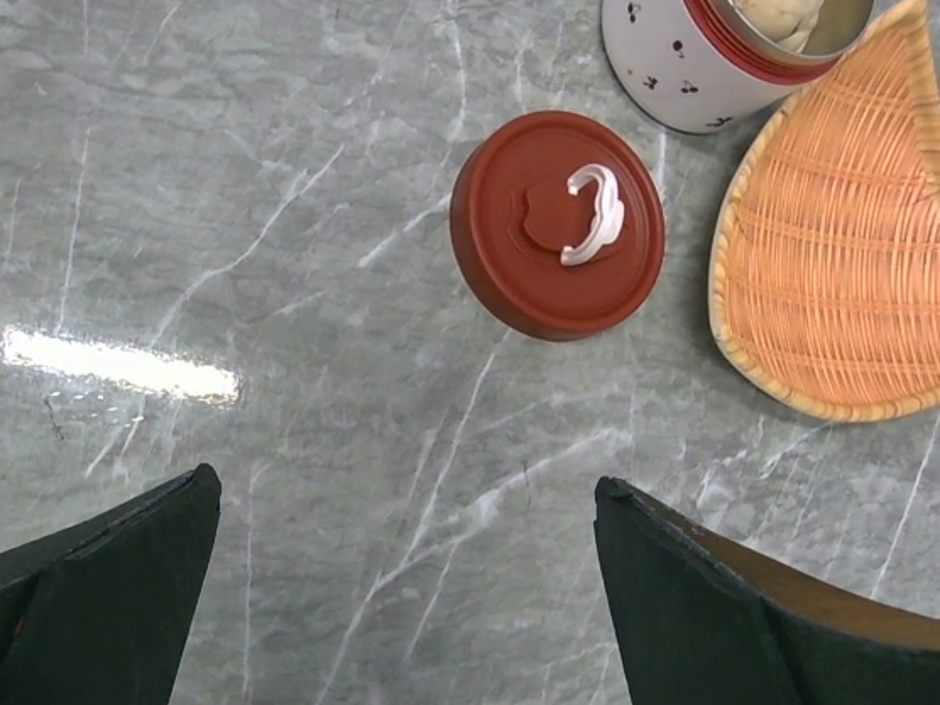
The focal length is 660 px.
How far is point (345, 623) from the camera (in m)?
0.30
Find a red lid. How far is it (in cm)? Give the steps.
Position in the image: (518, 215)
Opposite edges: (479, 147), (638, 306)
Size in the image = √((638 − 479)² + (306 − 147)²) = 225 px
Real size ≈ 11.3 cm
Depth = focal length × real size / size in the image = 660 × 11.3 / 225 = 33.1 cm
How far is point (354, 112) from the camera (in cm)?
31.6
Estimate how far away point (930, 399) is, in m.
0.39
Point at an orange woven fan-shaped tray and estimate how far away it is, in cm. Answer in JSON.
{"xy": [844, 254], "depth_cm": 40.5}
